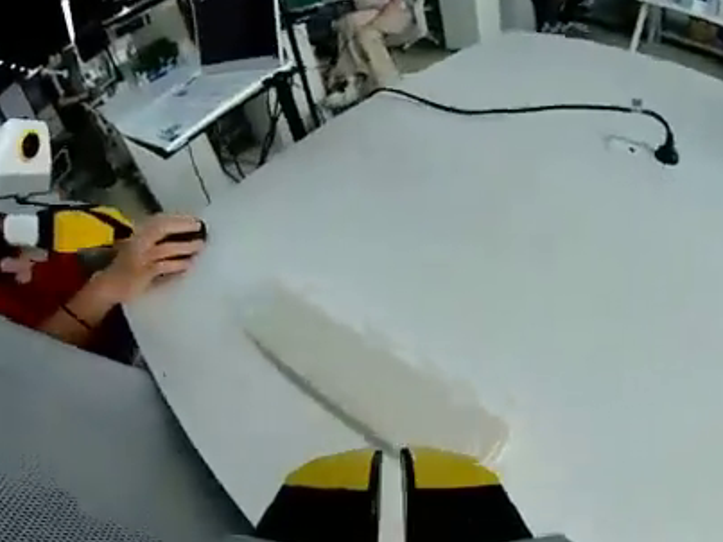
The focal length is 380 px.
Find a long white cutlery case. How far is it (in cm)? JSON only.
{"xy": [375, 383], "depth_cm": 28.6}
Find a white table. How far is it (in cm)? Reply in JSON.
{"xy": [635, 309], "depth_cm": 27.1}
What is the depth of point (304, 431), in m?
0.270
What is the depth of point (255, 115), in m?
2.224
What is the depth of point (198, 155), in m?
1.820
